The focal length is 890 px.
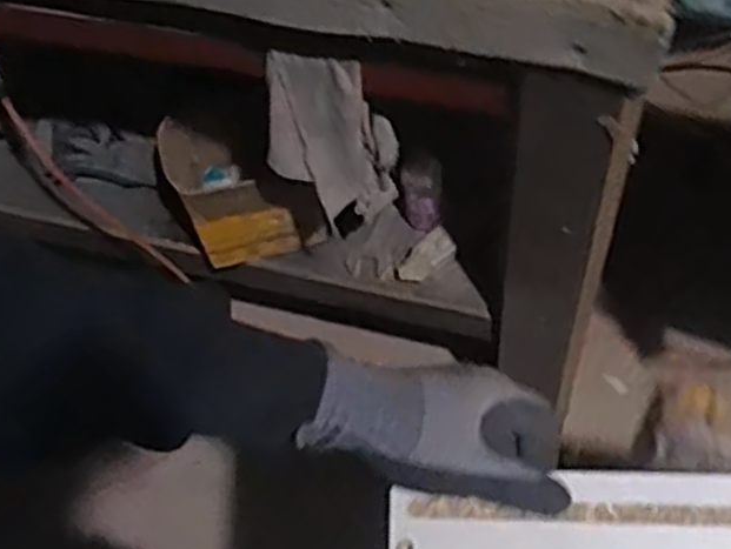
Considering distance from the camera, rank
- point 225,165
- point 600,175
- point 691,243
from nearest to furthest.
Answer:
1. point 600,175
2. point 225,165
3. point 691,243

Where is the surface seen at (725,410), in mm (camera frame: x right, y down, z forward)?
(227, 86, 565)

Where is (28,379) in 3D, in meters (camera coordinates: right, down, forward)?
(-0.171, 0.053, 0.457)

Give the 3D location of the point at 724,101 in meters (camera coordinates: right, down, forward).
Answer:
(0.747, -0.360, 1.833)

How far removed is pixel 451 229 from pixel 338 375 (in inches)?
33.99

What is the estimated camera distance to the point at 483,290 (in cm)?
131.3

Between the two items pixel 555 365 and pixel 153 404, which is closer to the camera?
pixel 153 404

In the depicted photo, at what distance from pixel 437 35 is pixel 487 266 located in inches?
20.10

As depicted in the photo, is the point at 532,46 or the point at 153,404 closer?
the point at 153,404

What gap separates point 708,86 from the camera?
1.819 meters

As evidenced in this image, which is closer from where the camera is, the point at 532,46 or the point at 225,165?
the point at 532,46

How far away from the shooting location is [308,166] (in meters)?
1.069

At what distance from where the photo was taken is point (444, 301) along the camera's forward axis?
4.327ft

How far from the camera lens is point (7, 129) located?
1.532 metres

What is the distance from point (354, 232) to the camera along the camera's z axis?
4.508ft

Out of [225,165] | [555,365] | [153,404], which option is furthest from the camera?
[225,165]

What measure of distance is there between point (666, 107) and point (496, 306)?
2.689ft

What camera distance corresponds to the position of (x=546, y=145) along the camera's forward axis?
3.038ft

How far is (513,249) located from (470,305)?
206 mm

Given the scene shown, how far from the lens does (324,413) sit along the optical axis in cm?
46.3

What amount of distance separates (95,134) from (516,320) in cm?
76.4

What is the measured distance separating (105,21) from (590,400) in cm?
104.0

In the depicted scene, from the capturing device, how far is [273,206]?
1.267 metres
